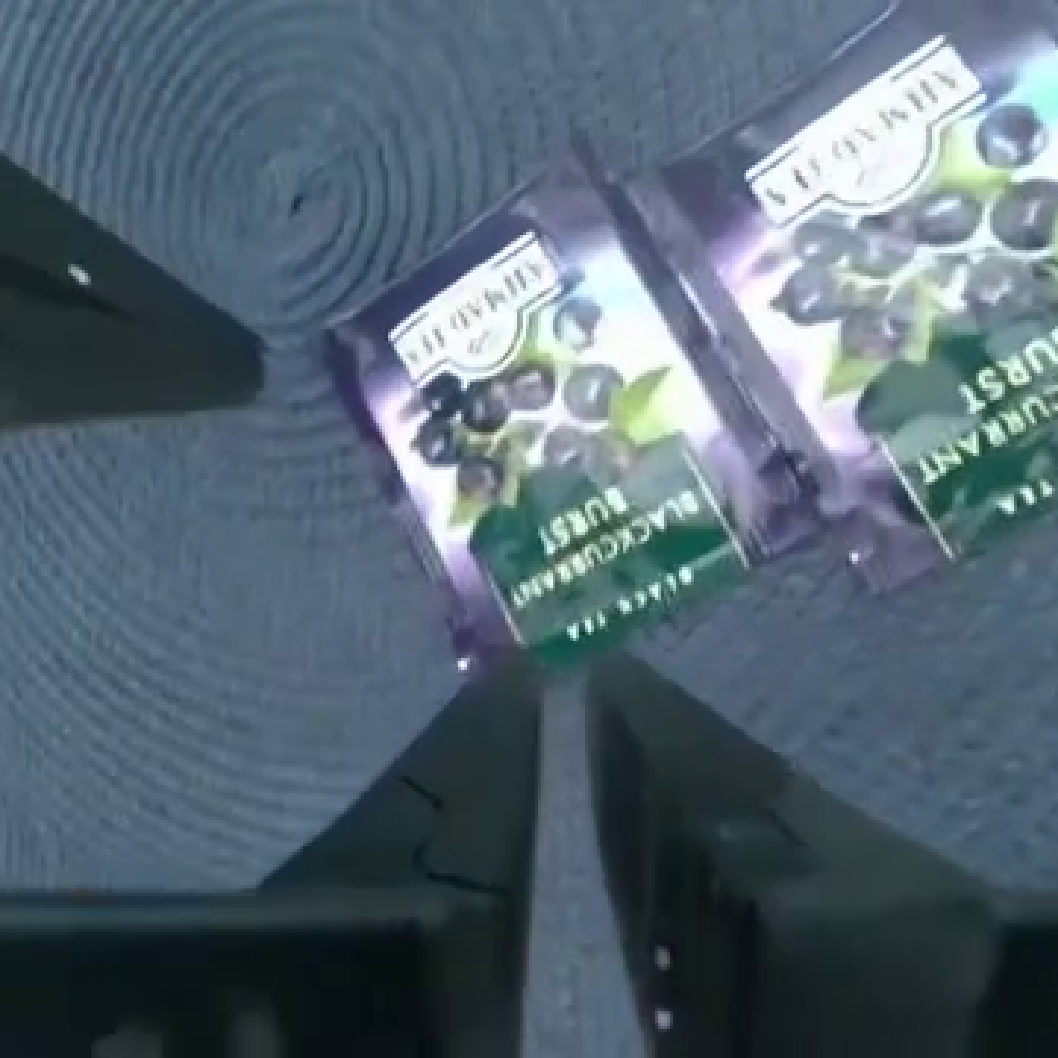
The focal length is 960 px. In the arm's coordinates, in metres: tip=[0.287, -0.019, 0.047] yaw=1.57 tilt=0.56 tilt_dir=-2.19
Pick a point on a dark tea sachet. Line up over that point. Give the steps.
Dark tea sachet: at (1003, 277)
Where the gripper would land: (700, 627)
Offset right in the picture ≈ 0.043 m
Offset up in the picture ≈ 0.054 m
Picture right, in the arm's axes = (cos(yaw), sin(yaw)) = (cos(1.57), sin(1.57)) = (0.001, 1.000)
Picture up, in the arm's axes = (-sin(yaw), cos(yaw)) = (-1.000, 0.001)
Move = offset right × picture right + offset up × picture up = 0.043 × (0.001, 1.000) + 0.054 × (-1.000, 0.001) = (-0.054, 0.043) m
Target = tip + move = (0.287, -0.019) + (-0.054, 0.043) = (0.233, 0.024) m
Length of the move = √((-0.054)² + 0.043²) = 0.069 m
Lined up before moving (within 0.02 m)? 0.069 ≥ 0.02, so no
